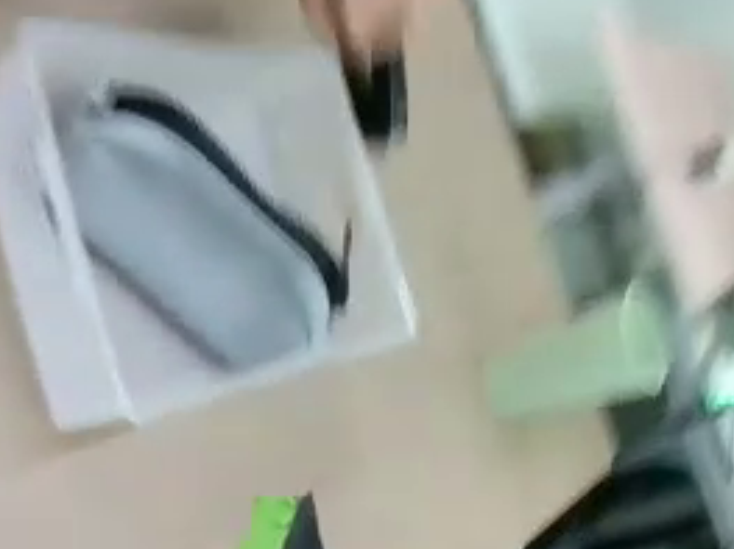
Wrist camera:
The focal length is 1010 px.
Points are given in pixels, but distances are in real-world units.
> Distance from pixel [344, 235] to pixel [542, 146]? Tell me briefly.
Just about 43.9 inches.
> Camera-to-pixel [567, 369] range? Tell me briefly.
It's 35.6 inches away.
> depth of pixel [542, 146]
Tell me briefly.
It's 69.8 inches away.
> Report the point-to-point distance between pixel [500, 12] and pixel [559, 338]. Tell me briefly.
About 33.9 inches apart.
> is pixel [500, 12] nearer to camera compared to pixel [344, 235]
no
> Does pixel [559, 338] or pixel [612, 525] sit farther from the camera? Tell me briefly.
Pixel [612, 525] is the more distant one.
